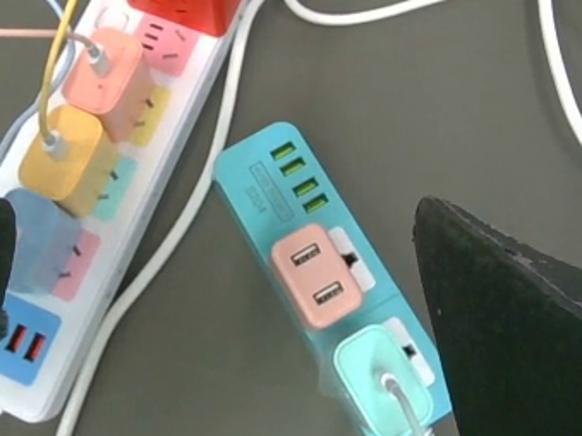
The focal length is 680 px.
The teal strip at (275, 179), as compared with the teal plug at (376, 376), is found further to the left in the image.
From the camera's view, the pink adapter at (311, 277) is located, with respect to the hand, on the right.
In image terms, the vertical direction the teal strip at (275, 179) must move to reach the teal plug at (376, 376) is down.
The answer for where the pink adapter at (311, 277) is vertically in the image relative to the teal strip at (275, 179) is down.
